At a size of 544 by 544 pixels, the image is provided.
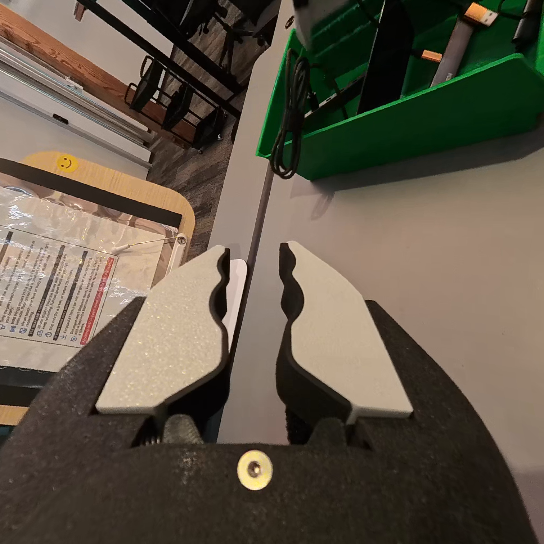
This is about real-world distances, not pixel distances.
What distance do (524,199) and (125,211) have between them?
44.7 cm

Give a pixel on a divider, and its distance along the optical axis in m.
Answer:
[386, 52], 0.341 m

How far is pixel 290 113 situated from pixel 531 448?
35.6cm

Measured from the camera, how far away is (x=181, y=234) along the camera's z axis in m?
0.41

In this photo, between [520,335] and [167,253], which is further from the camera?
[167,253]

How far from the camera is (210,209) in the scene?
90.14 inches

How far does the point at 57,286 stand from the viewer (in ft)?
1.17

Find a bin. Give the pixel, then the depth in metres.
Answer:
(418, 141), 0.309 metres

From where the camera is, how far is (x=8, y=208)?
340 millimetres

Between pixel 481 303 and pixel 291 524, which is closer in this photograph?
pixel 291 524

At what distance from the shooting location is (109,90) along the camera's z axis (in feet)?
7.94

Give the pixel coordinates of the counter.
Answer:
(437, 295)

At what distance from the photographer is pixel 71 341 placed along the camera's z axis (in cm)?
35.8

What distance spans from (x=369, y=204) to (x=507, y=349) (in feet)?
0.67

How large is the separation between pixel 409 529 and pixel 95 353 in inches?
2.88

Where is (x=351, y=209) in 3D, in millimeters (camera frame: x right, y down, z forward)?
(103, -83, 386)

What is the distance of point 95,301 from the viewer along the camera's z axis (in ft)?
1.22

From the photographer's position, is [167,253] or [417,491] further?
[167,253]

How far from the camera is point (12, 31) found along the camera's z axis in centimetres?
199.3

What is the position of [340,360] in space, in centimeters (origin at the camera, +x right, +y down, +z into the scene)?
(1.7, 2.2, 7.5)
